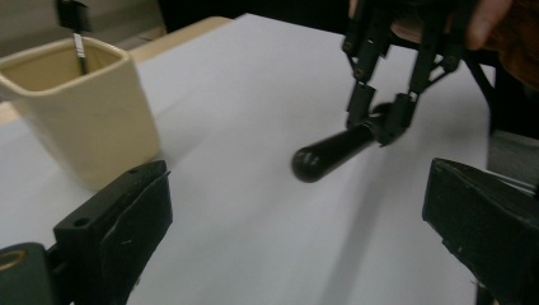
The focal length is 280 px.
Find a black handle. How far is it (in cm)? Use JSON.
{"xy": [319, 158], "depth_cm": 12.1}
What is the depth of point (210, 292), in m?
0.194
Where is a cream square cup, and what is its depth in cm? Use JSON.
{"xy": [84, 112], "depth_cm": 20.3}
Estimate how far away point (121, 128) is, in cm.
23.5
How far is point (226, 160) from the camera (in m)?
0.290
